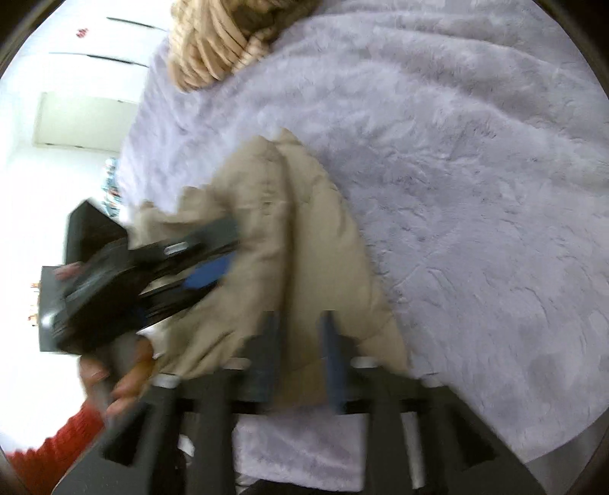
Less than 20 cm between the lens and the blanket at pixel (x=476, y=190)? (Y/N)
Y
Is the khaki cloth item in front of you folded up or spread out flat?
Folded up
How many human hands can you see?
I can see one human hand.
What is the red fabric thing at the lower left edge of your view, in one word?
Sleeve
